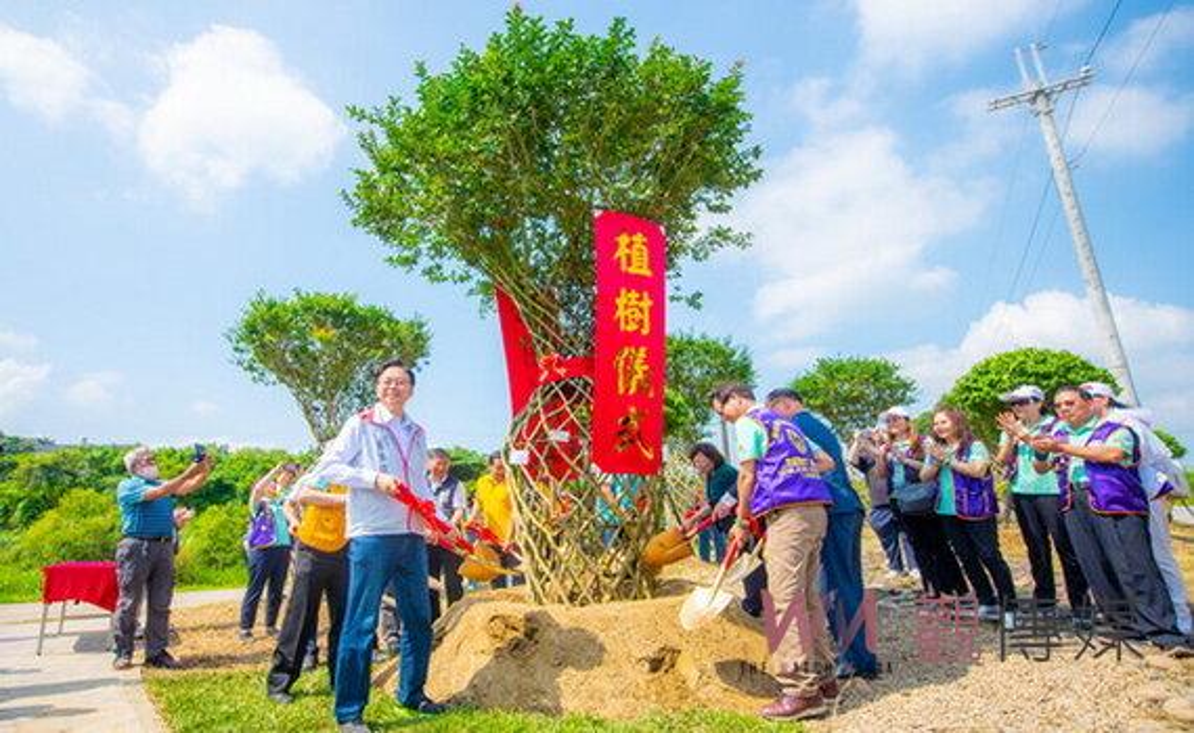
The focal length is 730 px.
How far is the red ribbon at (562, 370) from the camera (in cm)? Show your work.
Endpoints: (538, 367), (594, 365)
True size ≈ 40.1 cm
Size in the image = √((594 - 538)² + (367 - 365)²) = 56 px
Depth = focal length × true size / size in the image = 730 × 40.1 / 56 = 522.7 cm
